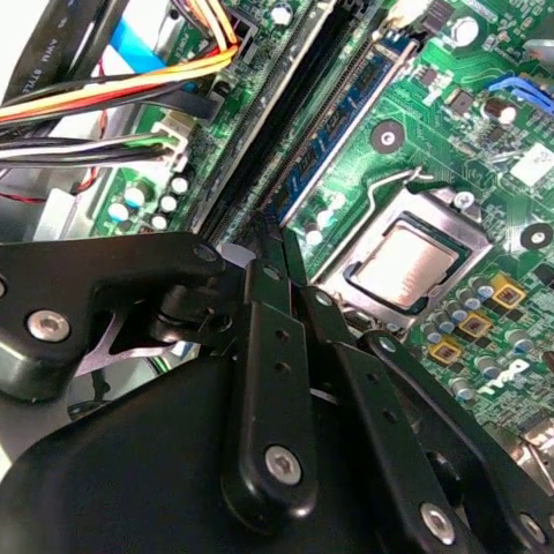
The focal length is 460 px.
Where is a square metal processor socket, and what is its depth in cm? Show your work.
Position in the image: (410, 262)
Endpoints: (379, 298), (431, 239)
Apparent span = √((431 - 379)² + (298 - 239)²) = 79 px
Actual span ≈ 3.2 cm
Depth = focal length × actual span / apparent span = 460 × 3.2 / 79 = 18.6 cm
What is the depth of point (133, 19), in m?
0.159
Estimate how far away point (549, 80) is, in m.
0.130
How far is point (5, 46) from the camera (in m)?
0.174
